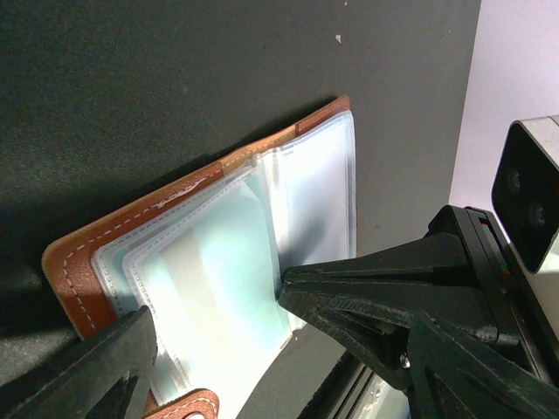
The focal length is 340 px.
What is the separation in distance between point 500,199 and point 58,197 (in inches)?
5.93

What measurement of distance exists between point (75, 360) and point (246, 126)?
90 millimetres

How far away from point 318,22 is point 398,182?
0.193m

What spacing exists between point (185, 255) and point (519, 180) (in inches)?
4.62

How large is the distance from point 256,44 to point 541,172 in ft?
0.342

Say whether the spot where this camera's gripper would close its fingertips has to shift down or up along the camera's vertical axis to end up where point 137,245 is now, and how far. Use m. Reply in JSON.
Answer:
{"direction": "up", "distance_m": 0.024}

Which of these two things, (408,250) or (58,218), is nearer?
(58,218)

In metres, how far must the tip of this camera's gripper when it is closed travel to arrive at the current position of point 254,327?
0.051

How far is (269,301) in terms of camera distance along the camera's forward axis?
15.0cm

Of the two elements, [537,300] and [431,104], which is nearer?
[537,300]

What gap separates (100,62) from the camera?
0.260ft

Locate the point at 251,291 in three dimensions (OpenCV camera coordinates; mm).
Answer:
(-11, 31, 136)

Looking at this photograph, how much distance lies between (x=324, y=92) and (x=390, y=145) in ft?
0.406

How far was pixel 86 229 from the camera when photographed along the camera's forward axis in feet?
0.270

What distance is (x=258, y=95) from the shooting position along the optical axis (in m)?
0.128

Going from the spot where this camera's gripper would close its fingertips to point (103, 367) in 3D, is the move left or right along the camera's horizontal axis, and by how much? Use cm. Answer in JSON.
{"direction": "left", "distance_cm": 3.7}

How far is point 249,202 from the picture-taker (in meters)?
0.124

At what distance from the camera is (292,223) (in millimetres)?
155

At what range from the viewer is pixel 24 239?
0.240ft

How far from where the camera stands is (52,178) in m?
0.076

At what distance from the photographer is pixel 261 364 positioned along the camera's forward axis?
6.22 inches

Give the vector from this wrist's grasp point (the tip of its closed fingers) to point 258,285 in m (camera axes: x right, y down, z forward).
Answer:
(-0.009, -0.003, 0.043)

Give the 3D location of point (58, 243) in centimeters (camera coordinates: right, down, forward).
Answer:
(-5.1, 0.7, 7.7)

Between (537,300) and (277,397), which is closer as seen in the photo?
(537,300)

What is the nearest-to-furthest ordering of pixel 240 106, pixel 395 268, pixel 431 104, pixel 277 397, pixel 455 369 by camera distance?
pixel 455 369, pixel 240 106, pixel 395 268, pixel 277 397, pixel 431 104

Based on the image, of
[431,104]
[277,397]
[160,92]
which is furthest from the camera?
[431,104]

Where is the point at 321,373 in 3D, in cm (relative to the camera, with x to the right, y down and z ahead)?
(2.9, 11.4, 24.1)
